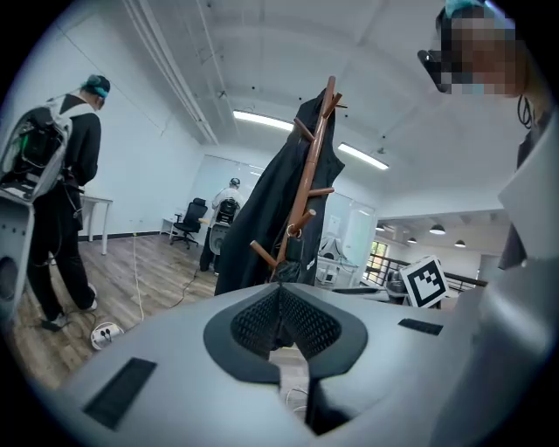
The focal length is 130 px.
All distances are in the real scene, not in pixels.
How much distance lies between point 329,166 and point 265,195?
25.7 centimetres

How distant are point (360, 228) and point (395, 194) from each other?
163.8 cm

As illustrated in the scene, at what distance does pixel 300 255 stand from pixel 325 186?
257 millimetres

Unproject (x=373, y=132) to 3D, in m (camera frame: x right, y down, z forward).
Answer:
(2.267, -2.212, 2.471)

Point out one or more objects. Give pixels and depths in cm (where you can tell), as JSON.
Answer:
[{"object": "wooden coat stand", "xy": [312, 175], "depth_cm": 35.7}, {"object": "backpack", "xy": [60, 175]}]

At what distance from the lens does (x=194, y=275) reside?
1.69 m

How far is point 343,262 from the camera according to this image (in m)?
2.03

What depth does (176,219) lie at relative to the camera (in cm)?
288.3

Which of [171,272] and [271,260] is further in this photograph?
[171,272]

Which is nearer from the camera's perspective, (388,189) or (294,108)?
(294,108)

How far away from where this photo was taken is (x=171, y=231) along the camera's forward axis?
2.71m

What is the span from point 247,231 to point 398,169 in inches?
194.96

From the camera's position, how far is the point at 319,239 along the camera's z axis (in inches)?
16.69

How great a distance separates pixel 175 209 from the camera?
3057mm

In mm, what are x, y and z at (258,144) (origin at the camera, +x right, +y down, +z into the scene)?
(-648, -2213, 3406)

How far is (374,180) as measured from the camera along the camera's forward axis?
3872 mm

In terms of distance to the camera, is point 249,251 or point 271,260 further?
point 249,251

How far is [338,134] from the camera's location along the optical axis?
2977mm
